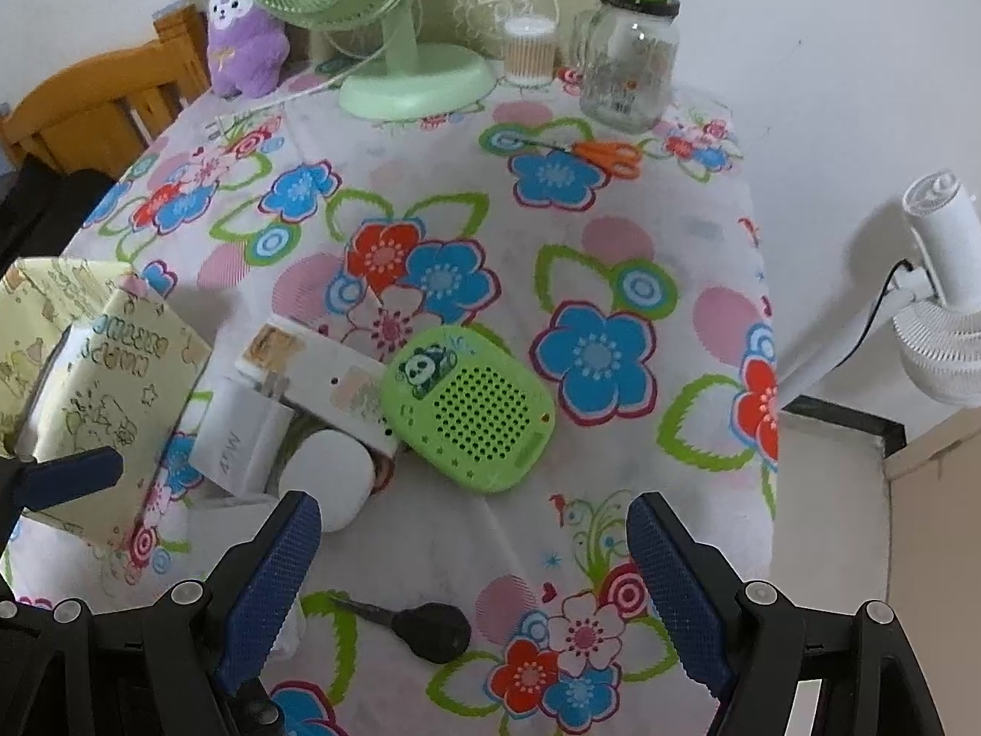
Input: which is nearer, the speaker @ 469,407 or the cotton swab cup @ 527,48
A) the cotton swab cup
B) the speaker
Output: B)
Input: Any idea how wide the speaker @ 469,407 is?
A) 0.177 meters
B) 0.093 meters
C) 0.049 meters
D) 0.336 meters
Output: B)
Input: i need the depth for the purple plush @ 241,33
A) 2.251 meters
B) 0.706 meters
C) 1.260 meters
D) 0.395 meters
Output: D)
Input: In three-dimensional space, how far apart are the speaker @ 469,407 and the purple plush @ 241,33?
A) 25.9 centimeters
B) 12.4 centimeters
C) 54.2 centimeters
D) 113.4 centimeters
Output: C)
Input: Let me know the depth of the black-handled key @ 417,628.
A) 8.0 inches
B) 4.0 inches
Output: A)
